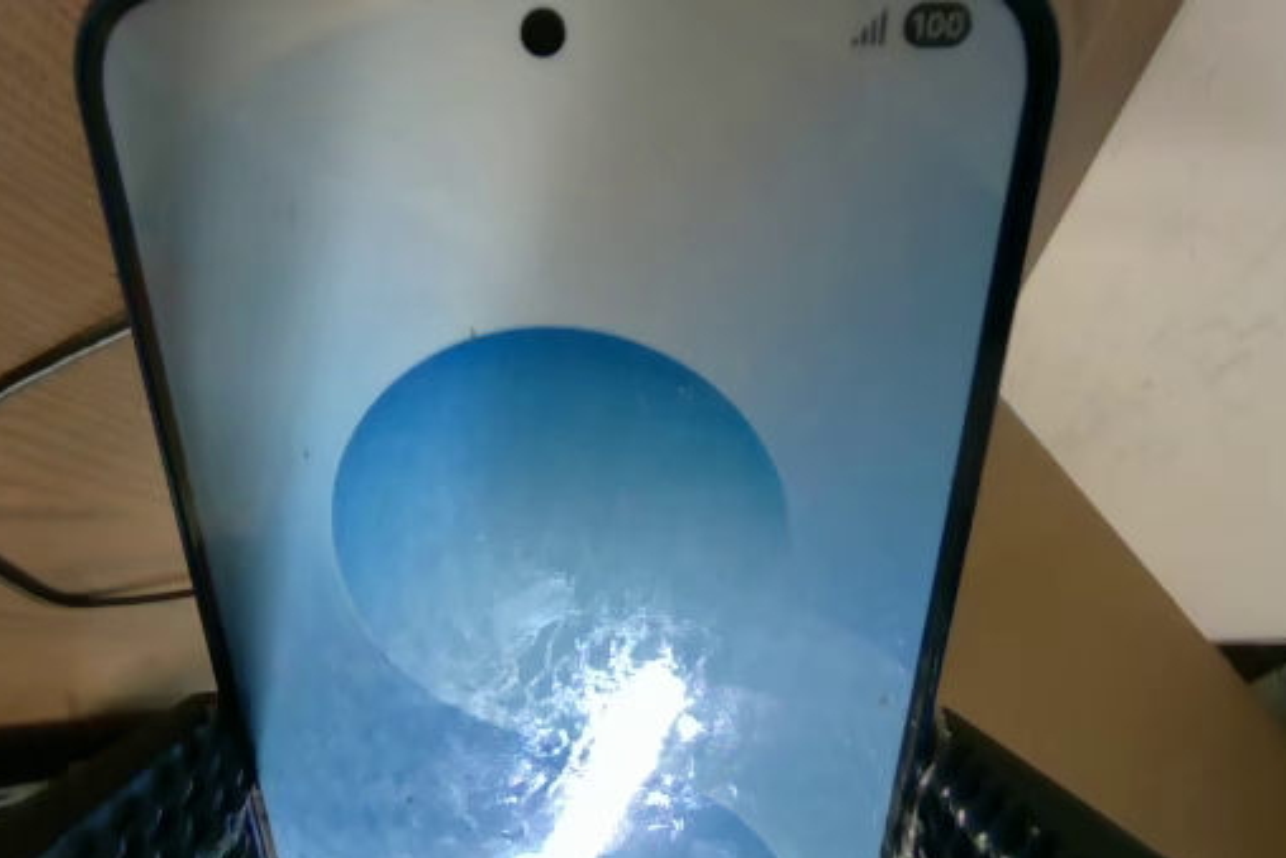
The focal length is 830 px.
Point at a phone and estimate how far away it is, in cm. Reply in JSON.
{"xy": [570, 254], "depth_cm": 6.8}
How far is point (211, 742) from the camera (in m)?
0.088
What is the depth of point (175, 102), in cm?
6.5
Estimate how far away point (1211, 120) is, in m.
0.438
